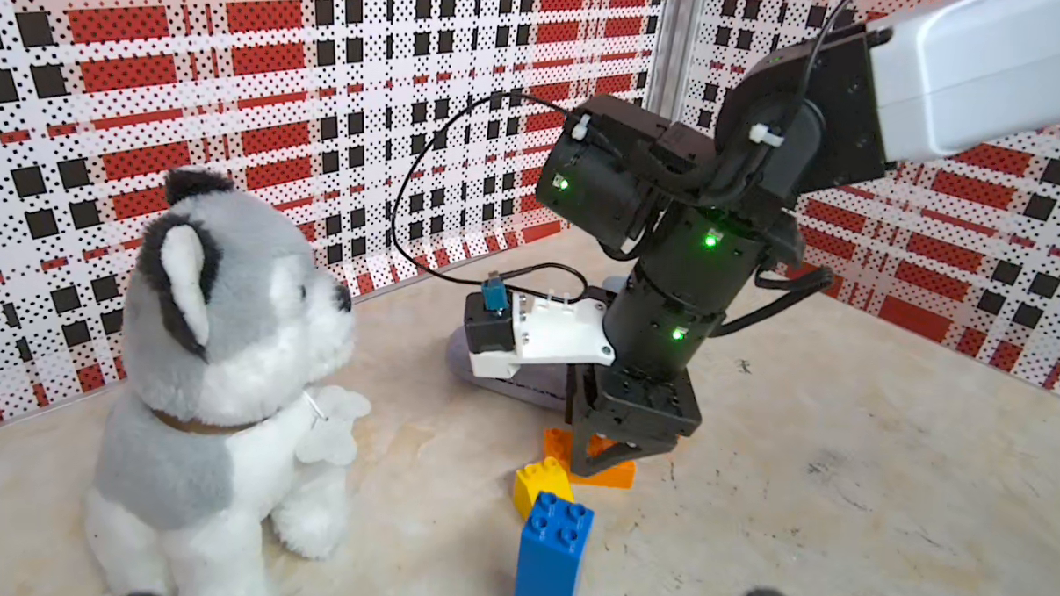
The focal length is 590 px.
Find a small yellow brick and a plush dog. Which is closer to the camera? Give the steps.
Small yellow brick: pixel (545, 470), depth ≈ 40.9 cm
Plush dog: pixel (229, 444), depth ≈ 30.7 cm
Depths: 30.7 < 40.9
Closer: plush dog
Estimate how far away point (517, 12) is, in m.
0.67
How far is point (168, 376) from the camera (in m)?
0.28
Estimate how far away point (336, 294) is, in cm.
32.1
